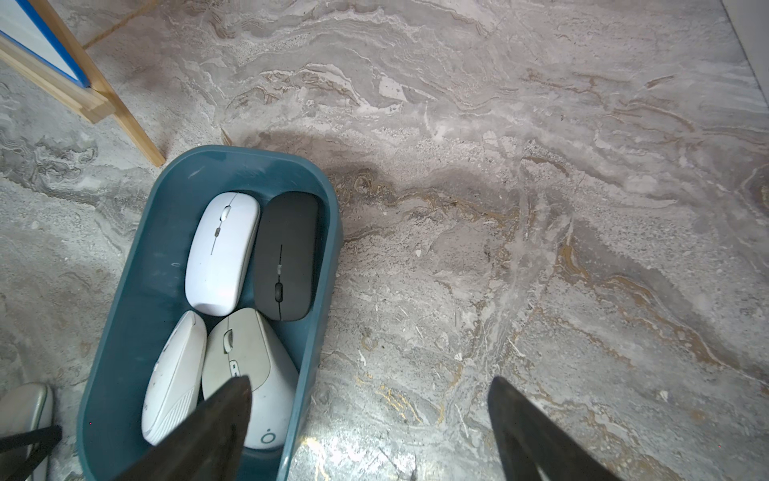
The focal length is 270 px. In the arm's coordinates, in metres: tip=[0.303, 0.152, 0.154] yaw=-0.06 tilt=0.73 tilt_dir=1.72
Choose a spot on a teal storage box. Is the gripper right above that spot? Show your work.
Teal storage box: at (124, 291)
Where the gripper would land: (401, 343)
Gap right in the image ~ -0.212 m
Gap up in the image ~ 0.036 m
Image right, in the arm's axes = (cos(yaw), sin(yaw)) = (cos(-0.06), sin(-0.06)) = (0.998, -0.060)
Image up, in the arm's axes = (-sin(yaw), cos(yaw)) = (0.060, 0.998)
Move = gap right * image right + gap up * image up = -0.212 * (0.998, -0.060) + 0.036 * (0.060, 0.998) = (-0.209, 0.049) m
Goal = tip + move = (0.303, 0.152) + (-0.209, 0.049) = (0.094, 0.201) m
Length of the move = sqrt((-0.209)**2 + 0.049**2) = 0.215 m
Lined up (within 0.02 m)? 0.215 >= 0.02, so no
